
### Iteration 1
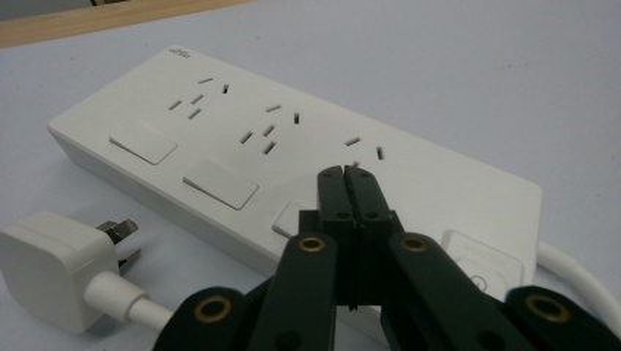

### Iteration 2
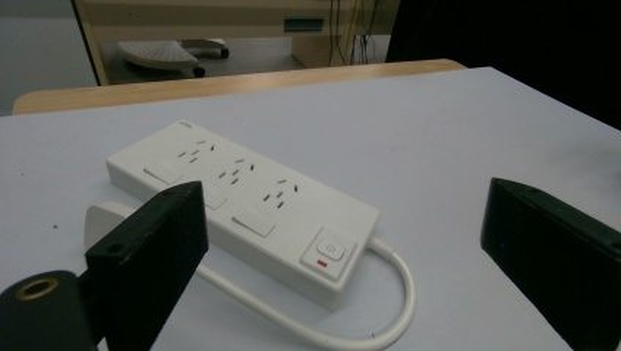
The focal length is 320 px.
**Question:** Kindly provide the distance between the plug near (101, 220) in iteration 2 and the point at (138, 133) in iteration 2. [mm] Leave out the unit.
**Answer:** 149

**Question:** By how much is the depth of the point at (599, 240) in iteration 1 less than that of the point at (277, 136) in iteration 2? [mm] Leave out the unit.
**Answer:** 213

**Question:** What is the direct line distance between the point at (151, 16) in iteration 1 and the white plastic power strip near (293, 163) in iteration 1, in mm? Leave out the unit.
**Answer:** 257

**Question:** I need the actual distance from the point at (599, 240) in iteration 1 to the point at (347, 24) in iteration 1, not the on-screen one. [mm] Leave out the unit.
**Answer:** 223

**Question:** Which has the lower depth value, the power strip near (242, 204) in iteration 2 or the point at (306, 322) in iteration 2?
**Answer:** point at (306, 322) in iteration 2

